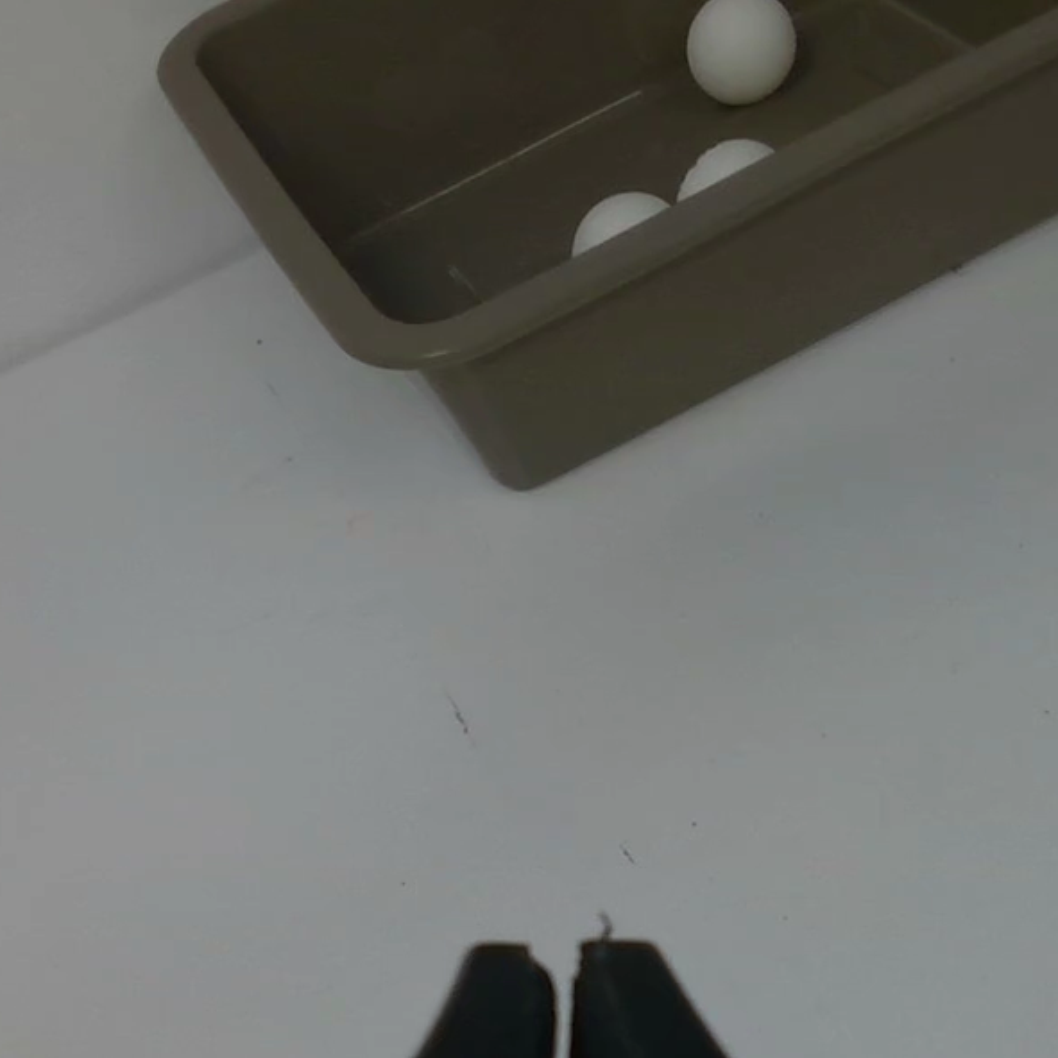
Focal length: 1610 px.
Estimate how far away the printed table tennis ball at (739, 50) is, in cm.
57.6
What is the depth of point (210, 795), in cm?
46.1
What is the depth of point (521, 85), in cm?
60.6
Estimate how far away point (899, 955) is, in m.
0.382
